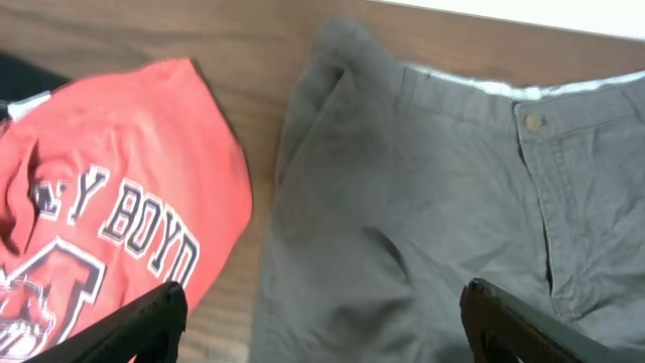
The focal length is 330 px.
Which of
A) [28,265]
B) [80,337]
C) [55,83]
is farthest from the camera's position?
[55,83]

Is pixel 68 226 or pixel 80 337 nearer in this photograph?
pixel 80 337

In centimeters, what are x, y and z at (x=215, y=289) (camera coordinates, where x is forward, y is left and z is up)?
(26.0, 8.8, -8.5)

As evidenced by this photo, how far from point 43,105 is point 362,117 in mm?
269

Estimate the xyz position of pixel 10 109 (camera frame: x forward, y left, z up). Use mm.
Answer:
(269, 261, 61)

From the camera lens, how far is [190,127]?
0.896 feet

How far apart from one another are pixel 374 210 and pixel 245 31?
0.216 m

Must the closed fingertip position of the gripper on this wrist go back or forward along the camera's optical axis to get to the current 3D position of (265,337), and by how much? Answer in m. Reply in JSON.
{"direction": "forward", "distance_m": 0.158}

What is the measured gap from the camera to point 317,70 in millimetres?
318

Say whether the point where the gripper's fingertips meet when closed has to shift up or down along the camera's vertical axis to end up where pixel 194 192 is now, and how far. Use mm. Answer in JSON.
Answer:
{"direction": "up", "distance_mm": 26}

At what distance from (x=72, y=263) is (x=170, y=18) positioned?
0.790 ft

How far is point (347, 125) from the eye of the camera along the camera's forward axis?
0.998 ft

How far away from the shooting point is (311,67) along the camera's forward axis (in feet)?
1.043

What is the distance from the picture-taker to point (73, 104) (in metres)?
0.267

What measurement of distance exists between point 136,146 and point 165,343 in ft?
0.722

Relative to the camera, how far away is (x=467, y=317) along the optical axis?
94mm

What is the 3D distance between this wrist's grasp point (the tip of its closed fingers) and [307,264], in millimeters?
178

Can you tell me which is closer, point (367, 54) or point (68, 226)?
point (68, 226)

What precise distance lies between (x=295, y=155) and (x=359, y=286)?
124mm

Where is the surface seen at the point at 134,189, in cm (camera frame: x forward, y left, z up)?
(25.7, 15.1, -0.5)

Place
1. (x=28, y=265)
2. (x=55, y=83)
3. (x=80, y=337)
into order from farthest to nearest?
(x=55, y=83), (x=28, y=265), (x=80, y=337)

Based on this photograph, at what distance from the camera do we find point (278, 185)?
0.285 metres

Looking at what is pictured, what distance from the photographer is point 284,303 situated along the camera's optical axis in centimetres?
26.0

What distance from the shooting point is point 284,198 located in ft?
0.927

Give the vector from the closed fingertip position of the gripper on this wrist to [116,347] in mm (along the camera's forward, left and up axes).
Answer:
(-30, 41, 1)

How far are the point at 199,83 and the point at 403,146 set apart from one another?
0.633 feet
